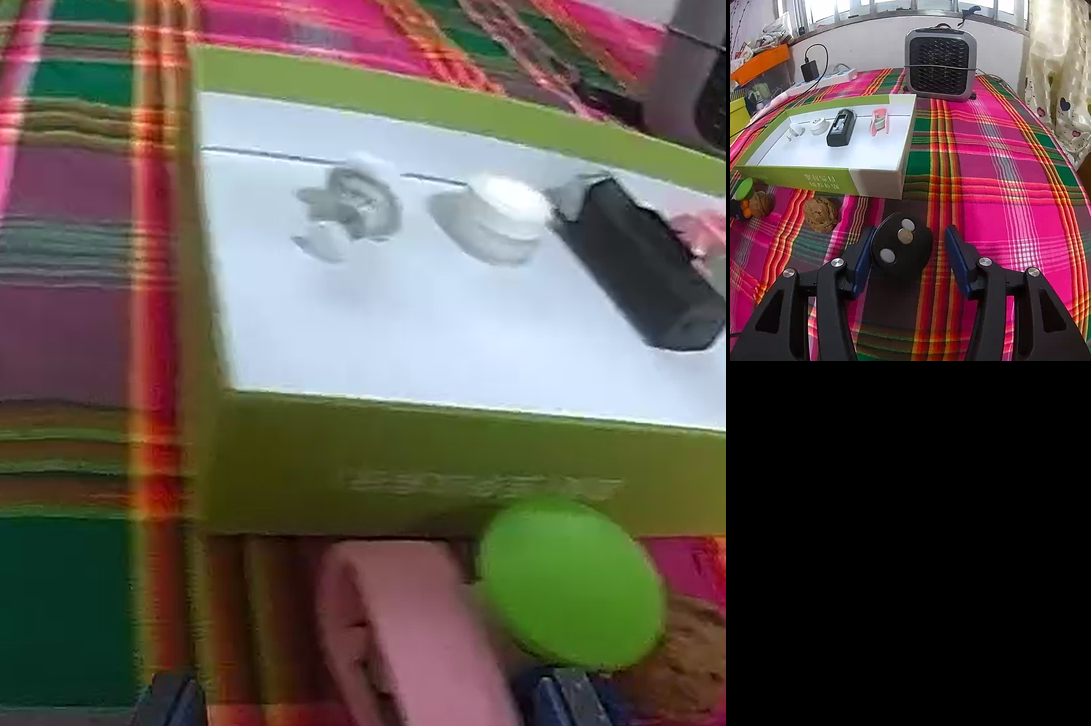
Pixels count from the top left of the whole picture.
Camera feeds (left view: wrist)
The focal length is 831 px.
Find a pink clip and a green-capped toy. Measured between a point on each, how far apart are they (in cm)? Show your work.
Pink clip: at (416, 703), depth: about 11.5 cm
Green-capped toy: at (571, 582), depth: about 12.9 cm
Offset in the image plane: about 3.0 cm
Depth offset = 12.9 - 11.5 = 1.4 cm
Total distance = sqrt(offset in the image plane^2 + depth offset^2) = sqrt(3.0^2 + 1.4^2) = 3.3 cm
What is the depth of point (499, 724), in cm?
11.5
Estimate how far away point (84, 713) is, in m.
0.122
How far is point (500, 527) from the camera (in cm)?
13.3
